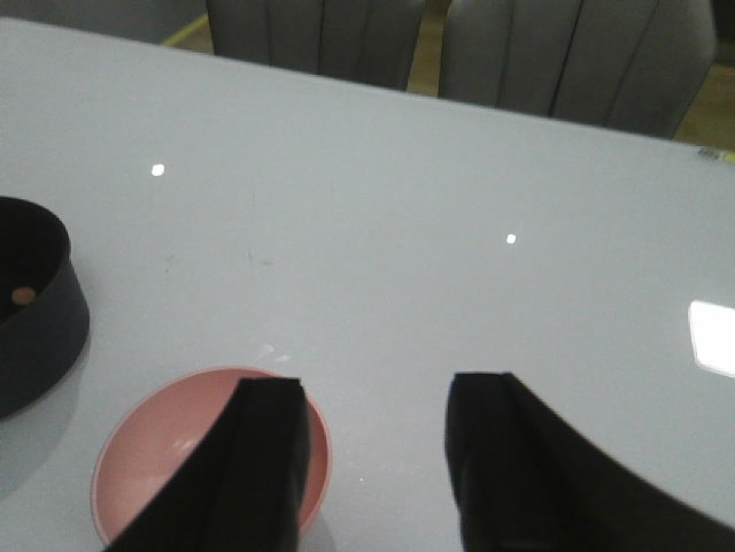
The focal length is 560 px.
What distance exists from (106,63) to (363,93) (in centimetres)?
38.8

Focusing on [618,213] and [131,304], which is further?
[618,213]

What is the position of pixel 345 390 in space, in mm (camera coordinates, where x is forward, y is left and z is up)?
(442, 15, -100)

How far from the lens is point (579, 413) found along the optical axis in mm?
438

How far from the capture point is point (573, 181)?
680 millimetres

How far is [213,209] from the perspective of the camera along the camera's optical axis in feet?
1.989

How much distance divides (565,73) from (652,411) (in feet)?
2.876

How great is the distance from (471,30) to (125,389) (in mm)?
917

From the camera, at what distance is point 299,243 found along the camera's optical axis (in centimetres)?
57.1

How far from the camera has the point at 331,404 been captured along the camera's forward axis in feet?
1.418

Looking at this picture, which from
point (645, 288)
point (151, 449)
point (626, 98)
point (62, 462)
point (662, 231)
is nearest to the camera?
point (151, 449)

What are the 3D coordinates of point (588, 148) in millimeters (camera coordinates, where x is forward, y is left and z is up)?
(738, -292, 147)

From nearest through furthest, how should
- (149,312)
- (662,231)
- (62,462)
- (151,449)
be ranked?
(151,449) < (62,462) < (149,312) < (662,231)

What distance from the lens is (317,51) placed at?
1122mm

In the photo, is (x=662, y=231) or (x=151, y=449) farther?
(x=662, y=231)

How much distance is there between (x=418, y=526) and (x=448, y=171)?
428mm

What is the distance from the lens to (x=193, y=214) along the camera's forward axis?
0.598 meters

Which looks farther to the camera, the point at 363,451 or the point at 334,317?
the point at 334,317

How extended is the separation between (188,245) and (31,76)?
0.463 meters

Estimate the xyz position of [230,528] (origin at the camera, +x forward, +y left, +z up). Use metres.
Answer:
(0.074, 0.017, -0.034)

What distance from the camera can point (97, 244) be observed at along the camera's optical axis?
1.818 feet

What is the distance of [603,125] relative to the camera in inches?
44.89

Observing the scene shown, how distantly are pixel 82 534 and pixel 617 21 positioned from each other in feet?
3.695
